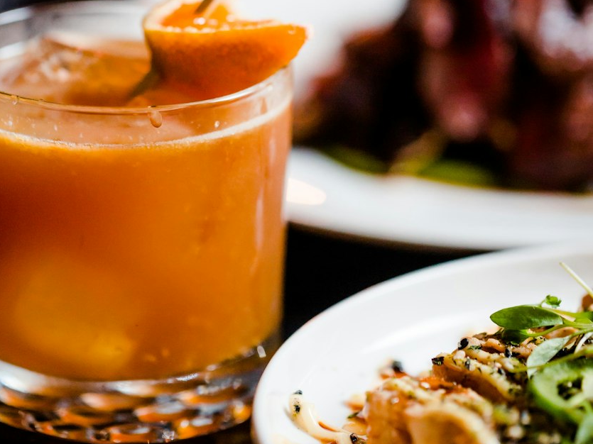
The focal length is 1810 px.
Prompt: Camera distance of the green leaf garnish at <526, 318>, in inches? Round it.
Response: 17 in

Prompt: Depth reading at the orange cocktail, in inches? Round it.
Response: 17 in

